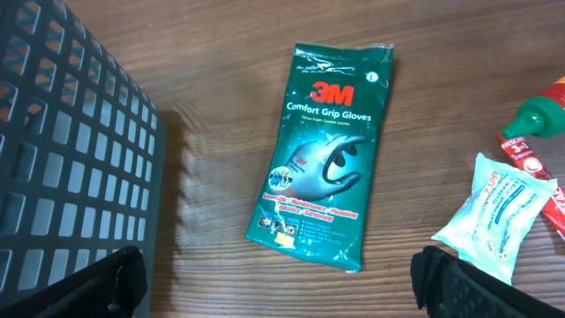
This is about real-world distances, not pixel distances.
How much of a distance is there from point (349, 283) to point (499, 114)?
28.1 centimetres

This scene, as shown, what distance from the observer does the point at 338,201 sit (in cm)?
34.3

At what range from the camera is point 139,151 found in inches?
13.49

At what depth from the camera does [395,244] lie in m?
0.33

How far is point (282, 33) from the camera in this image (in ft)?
1.49

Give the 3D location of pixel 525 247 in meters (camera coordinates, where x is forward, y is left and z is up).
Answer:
(0.309, -0.264, -0.096)

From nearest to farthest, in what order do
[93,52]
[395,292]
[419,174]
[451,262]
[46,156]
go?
[451,262]
[46,156]
[93,52]
[395,292]
[419,174]

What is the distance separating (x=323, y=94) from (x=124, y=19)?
0.42m

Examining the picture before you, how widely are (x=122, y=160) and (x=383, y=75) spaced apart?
33.8 cm

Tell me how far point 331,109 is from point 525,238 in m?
0.26

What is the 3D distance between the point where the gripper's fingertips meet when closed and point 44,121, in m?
0.23

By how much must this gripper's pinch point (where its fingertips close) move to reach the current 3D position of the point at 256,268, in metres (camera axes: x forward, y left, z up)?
(0.258, 0.033, -0.101)

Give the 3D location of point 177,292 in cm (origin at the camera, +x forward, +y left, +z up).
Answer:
(36.1, 13.4, -16.9)

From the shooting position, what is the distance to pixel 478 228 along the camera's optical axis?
294 millimetres

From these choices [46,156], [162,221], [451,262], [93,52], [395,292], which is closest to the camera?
[451,262]

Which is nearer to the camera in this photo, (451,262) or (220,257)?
(451,262)

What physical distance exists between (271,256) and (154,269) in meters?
0.16

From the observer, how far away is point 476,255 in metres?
0.29

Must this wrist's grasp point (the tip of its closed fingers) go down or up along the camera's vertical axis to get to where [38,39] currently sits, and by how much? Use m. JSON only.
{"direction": "up", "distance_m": 0.127}

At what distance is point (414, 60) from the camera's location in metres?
0.40

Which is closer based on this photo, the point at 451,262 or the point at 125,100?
the point at 451,262

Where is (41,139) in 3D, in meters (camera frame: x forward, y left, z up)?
(0.217, 0.185, 0.016)

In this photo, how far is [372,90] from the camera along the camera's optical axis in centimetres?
38.1

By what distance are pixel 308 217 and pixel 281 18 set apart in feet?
1.06

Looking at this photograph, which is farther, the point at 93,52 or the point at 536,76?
the point at 536,76

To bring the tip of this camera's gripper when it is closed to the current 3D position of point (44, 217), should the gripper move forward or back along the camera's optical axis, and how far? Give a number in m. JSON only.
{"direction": "forward", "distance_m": 0.120}

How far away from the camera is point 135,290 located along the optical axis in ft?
0.30
